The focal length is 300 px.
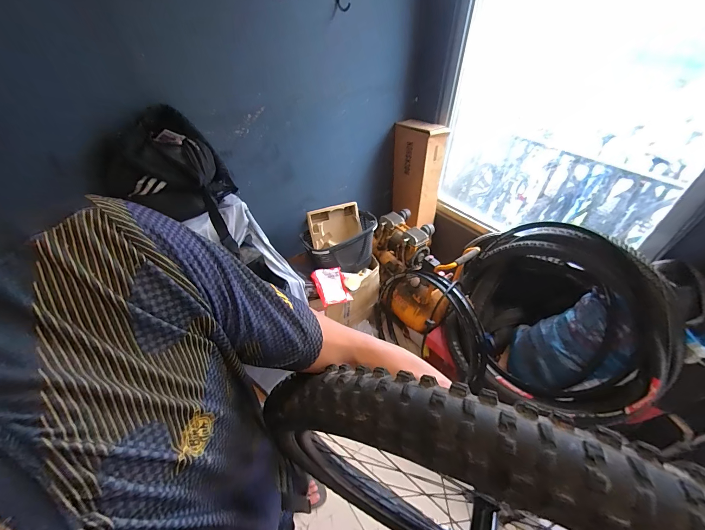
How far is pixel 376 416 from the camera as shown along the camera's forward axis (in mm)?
243

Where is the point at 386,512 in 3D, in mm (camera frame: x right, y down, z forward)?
(71, 518, 639)

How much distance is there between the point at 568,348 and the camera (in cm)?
111.6

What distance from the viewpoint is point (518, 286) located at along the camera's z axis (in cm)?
139.0

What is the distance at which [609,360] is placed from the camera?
1004mm

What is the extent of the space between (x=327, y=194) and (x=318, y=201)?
0.216 ft

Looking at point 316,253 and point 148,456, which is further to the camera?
point 316,253

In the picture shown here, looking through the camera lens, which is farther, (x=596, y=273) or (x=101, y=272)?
(x=596, y=273)

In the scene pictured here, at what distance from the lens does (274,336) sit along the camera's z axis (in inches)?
10.93

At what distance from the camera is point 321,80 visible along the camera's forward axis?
1286 mm

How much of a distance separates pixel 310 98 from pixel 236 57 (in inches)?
17.75

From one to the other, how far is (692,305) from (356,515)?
1.35m

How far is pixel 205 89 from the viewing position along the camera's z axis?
93.6 cm

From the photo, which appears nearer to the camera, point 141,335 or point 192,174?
point 141,335

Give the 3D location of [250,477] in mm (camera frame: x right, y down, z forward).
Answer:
(-110, 228, 328)

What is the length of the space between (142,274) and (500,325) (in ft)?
5.06

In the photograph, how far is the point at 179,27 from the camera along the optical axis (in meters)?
0.74

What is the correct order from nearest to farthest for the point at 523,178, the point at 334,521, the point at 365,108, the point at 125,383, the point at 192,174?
the point at 125,383, the point at 192,174, the point at 334,521, the point at 365,108, the point at 523,178

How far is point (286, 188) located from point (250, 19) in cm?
58.7

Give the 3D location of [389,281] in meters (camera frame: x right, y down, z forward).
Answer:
(0.181, 0.079, 1.511)

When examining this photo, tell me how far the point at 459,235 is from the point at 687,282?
942 mm

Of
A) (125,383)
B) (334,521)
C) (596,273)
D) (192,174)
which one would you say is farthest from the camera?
(334,521)

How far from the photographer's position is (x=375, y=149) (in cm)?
163.3
